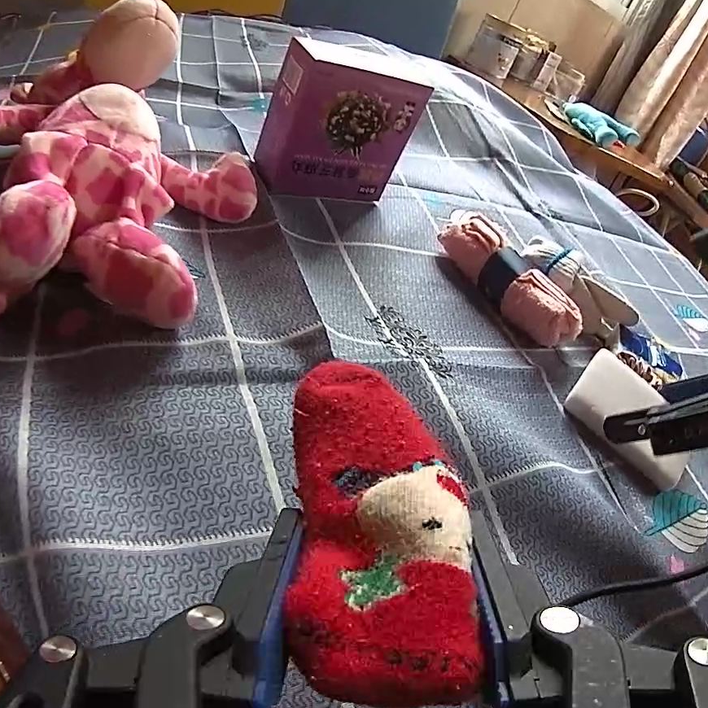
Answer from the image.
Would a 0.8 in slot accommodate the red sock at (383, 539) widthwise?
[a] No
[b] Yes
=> a
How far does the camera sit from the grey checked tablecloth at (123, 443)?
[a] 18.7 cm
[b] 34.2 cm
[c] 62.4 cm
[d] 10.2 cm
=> a
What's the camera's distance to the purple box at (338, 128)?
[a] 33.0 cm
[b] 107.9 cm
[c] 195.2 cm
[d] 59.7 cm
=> a
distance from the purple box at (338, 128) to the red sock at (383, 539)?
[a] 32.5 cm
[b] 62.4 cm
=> a
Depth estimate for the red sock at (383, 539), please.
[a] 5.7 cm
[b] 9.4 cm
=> b
